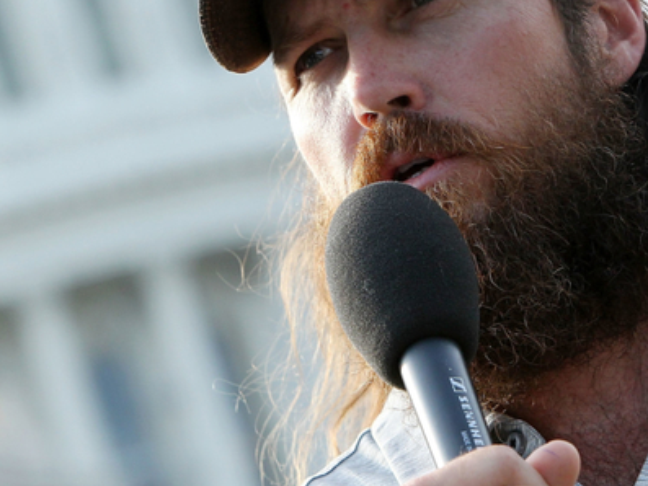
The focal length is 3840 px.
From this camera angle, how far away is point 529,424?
5.01 meters

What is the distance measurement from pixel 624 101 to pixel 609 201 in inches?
14.7

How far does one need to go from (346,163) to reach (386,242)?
670 mm

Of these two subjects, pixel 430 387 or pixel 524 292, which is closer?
pixel 430 387

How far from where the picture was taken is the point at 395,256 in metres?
4.42

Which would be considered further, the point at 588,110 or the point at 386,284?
the point at 588,110

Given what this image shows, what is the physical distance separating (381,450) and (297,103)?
551mm

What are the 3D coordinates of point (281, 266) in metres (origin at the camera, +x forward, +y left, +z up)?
(6.92, 0.08, -0.04)

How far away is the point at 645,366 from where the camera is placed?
5.11 meters

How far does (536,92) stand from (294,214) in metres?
1.92

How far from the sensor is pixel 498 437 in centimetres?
499

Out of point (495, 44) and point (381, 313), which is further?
point (495, 44)

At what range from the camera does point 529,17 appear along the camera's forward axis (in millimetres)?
5260

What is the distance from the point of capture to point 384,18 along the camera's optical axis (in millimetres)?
5119

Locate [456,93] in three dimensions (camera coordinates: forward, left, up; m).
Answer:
(4.98, -0.17, 0.19)

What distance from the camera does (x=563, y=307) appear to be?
5.07 metres

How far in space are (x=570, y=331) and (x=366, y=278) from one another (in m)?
0.66

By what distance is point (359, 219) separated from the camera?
4551 millimetres

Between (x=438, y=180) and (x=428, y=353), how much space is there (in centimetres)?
79

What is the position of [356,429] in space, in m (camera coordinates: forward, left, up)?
(6.30, -0.05, -0.31)

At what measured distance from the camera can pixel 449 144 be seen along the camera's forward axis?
4927 mm
